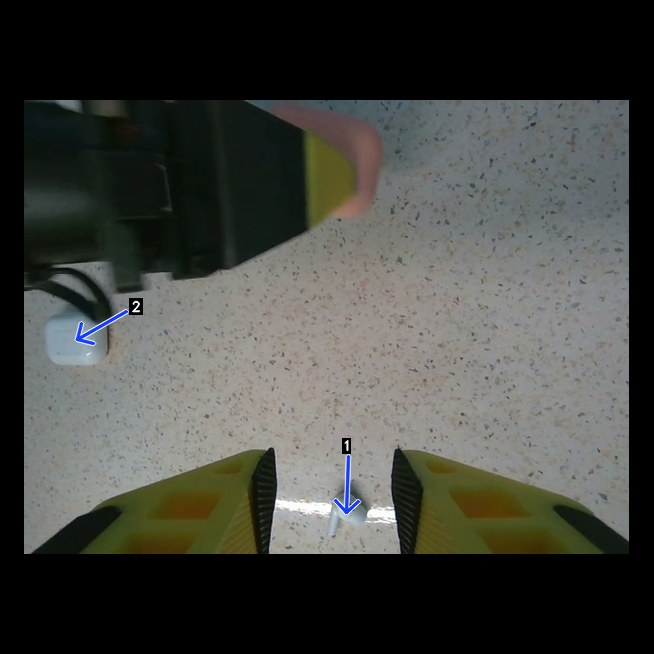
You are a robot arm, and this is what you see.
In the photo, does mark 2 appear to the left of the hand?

yes

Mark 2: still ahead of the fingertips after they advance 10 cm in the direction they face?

yes

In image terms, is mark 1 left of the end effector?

no

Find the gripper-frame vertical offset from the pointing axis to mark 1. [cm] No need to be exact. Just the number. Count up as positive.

-13

